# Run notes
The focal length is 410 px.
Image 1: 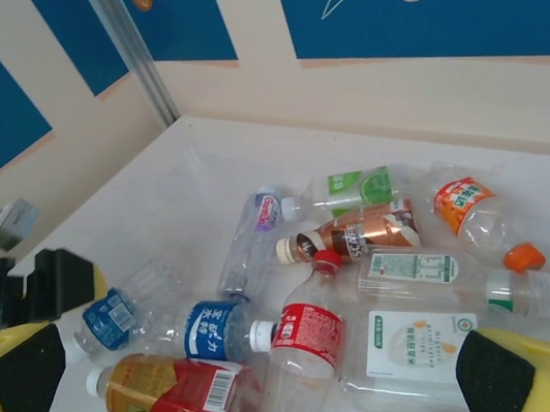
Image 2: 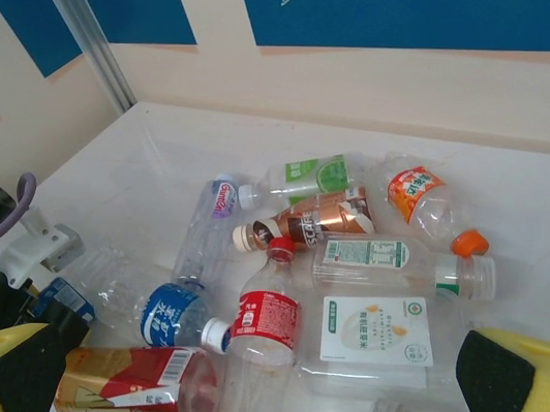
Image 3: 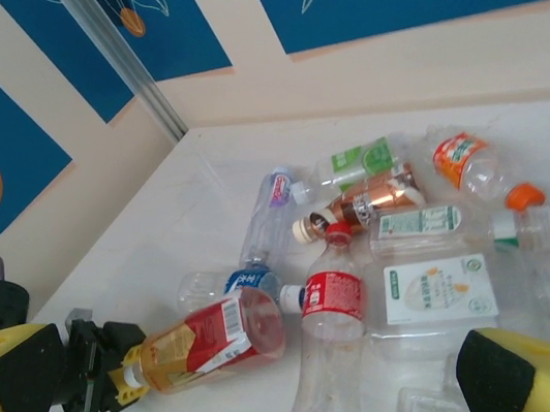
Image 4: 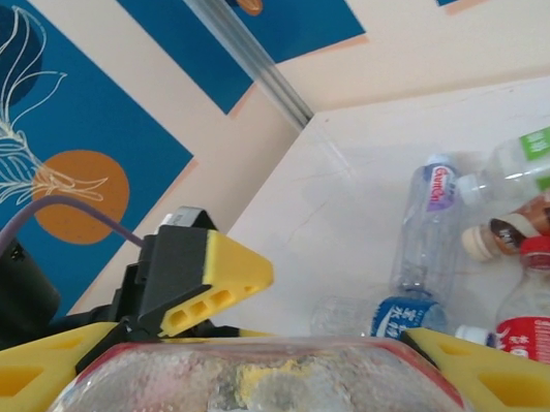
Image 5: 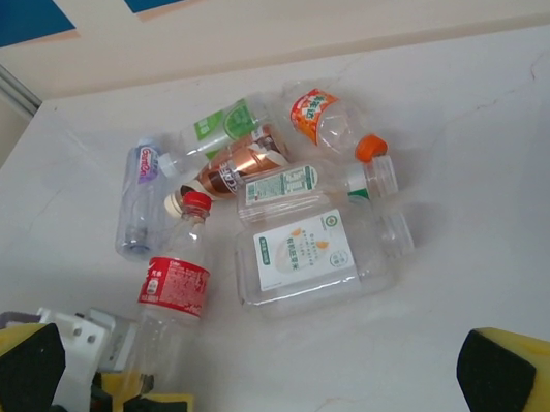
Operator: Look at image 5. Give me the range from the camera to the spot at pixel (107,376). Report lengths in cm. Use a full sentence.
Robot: The scene depth at the spot at pixel (107,376) is 33.3cm.
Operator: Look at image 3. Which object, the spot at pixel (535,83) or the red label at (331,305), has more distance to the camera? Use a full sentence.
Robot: Seen from the camera, of the spot at pixel (535,83) and the red label at (331,305) the further one is the spot at pixel (535,83).
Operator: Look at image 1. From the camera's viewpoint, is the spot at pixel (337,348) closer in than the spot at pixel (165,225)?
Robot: Yes.
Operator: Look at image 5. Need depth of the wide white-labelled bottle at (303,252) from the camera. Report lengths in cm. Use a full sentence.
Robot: The wide white-labelled bottle at (303,252) sits 37.5cm from the camera.
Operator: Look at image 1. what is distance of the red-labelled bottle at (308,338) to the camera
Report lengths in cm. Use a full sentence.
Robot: By my estimate, the red-labelled bottle at (308,338) is 36.0cm from the camera.
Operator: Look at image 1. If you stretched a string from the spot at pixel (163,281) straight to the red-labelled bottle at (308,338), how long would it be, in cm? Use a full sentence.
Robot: The vector from the spot at pixel (163,281) to the red-labelled bottle at (308,338) has a length of 25.8cm.
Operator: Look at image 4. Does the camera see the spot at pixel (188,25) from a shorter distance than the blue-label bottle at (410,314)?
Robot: No.
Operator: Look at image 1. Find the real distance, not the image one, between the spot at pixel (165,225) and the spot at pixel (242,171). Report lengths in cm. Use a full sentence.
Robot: The direct distance between the spot at pixel (165,225) and the spot at pixel (242,171) works out to 15.3cm.
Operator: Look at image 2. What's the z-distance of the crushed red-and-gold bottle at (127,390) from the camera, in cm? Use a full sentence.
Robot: Seen from the camera, the crushed red-and-gold bottle at (127,390) lies at a depth of 33.3cm.
